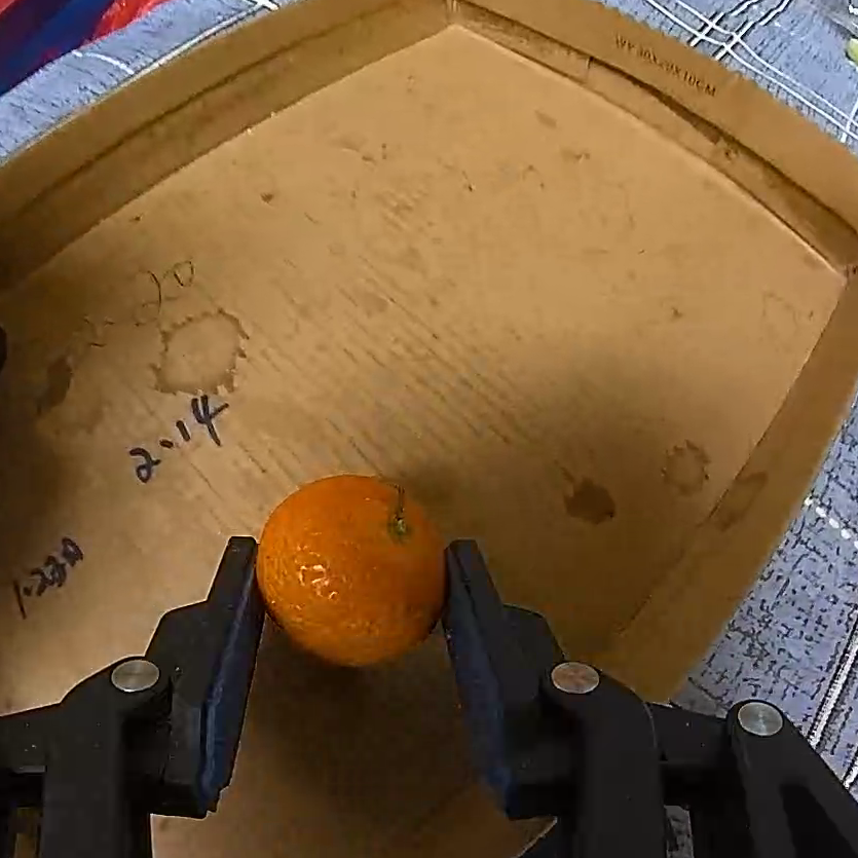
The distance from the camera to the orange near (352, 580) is 4 inches.
